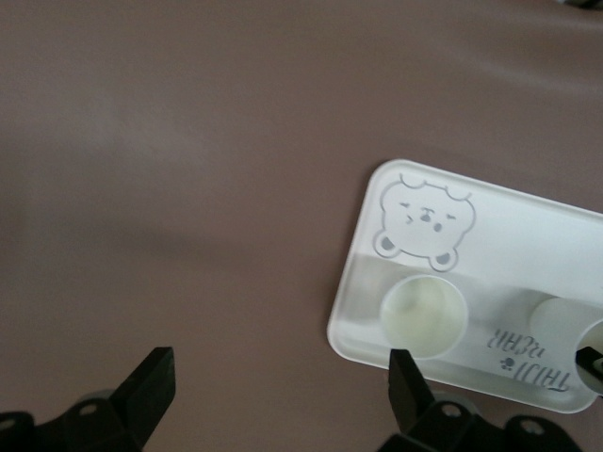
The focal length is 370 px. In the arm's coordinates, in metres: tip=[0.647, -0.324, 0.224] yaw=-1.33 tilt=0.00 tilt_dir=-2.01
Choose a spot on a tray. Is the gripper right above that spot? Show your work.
Tray: at (515, 250)
Spot straight below the gripper: (294, 268)
Gap right in the picture ≈ 0.240 m
Gap up in the picture ≈ 0.015 m
Picture right, in the arm's axes = (cos(yaw), sin(yaw)) = (cos(-1.33), sin(-1.33)) = (0.238, -0.971)
Picture up, in the arm's axes = (-sin(yaw), cos(yaw)) = (0.971, 0.238)
Move = gap right × picture right + gap up × picture up = 0.240 × (0.238, -0.971) + 0.015 × (0.971, 0.238) = (0.072, -0.229) m
Goal = tip + move = (0.647, -0.324) + (0.072, -0.229) = (0.719, -0.553) m
Distance to move = √(0.072² + (-0.229)²) = 0.240 m
Lined up (within 0.02 m)? 0.240 ≥ 0.02, so no
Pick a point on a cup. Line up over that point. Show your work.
Cup: at (424, 315)
Spot straight below the gripper: (294, 268)
Gap right in the picture ≈ 0.141 m
Gap up in the picture ≈ -0.055 m
Picture right, in the arm's axes = (cos(yaw), sin(yaw)) = (cos(-1.33), sin(-1.33)) = (0.238, -0.971)
Picture up, in the arm's axes = (-sin(yaw), cos(yaw)) = (0.971, 0.238)
Move = gap right × picture right + gap up × picture up = 0.141 × (0.238, -0.971) + (-0.055) × (0.971, 0.238) = (-0.020, -0.150) m
Goal = tip + move = (0.647, -0.324) + (-0.020, -0.150) = (0.627, -0.474) m
Distance to move = √((-0.020)² + (-0.150)²) = 0.151 m
Lined up before the move (within 0.02 m)? 0.151 ≥ 0.02, so no
